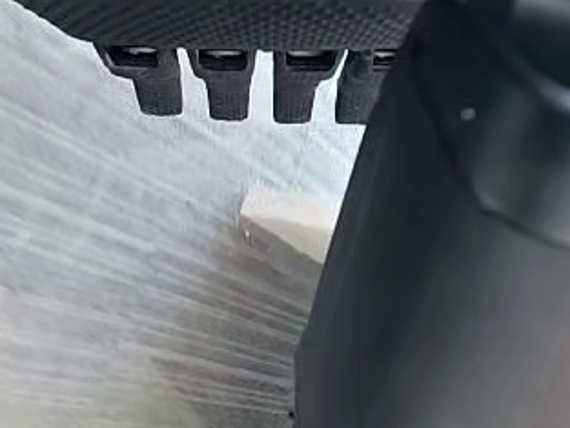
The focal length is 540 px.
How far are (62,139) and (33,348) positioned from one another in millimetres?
261

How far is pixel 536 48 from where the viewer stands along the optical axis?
47 mm

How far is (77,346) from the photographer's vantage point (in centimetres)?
71.1

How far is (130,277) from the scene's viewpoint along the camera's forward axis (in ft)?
2.505

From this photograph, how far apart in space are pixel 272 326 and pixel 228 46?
3.235 ft

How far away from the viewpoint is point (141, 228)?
766 mm

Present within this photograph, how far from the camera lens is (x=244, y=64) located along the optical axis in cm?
13.3

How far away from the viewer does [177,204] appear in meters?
0.812

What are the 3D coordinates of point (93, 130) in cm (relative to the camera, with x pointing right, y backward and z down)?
(-24.4, -68.3, -10.8)

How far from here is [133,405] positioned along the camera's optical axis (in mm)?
800

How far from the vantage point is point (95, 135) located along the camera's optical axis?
687 mm

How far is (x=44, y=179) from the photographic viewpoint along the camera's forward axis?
64.1cm

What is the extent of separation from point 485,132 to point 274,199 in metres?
0.837

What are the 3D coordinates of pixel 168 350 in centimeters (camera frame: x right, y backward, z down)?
(-18.1, -83.9, 21.2)

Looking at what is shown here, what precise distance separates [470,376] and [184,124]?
2.570 ft

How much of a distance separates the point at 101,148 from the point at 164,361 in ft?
1.142

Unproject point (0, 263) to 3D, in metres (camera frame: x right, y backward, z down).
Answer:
(-0.326, -0.614, 0.056)
